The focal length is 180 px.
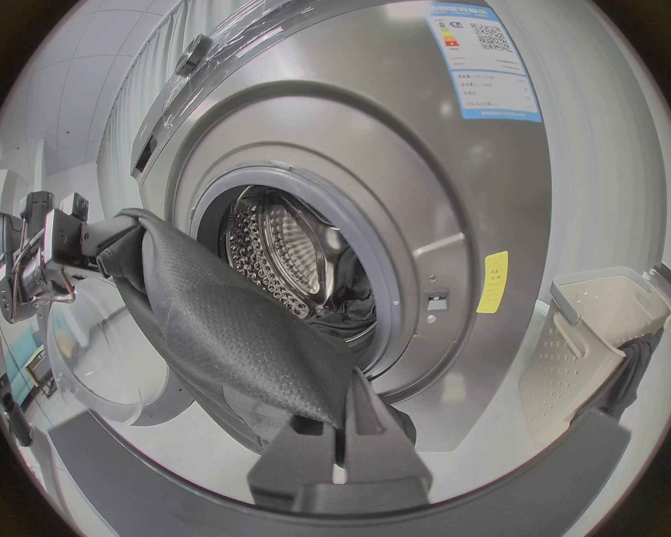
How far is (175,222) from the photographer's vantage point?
0.235 m

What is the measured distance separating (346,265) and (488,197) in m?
0.395

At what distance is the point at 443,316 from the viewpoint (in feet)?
0.488

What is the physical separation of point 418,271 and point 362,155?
102mm

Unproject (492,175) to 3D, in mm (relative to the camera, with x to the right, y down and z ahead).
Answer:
(106, -62, 90)

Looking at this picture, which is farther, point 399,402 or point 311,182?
point 399,402

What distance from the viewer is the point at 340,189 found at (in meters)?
0.138

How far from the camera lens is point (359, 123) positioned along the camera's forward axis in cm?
11.0

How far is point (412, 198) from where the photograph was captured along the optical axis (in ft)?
0.403

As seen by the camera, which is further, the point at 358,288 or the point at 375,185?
the point at 358,288

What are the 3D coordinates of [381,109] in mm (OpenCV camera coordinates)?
(32, -109, 98)

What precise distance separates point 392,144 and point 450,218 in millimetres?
68

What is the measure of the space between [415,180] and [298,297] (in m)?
0.524

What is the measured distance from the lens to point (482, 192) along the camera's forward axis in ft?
0.320

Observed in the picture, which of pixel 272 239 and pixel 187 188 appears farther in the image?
pixel 272 239

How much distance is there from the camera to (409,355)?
181 mm

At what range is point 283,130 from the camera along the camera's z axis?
0.431ft

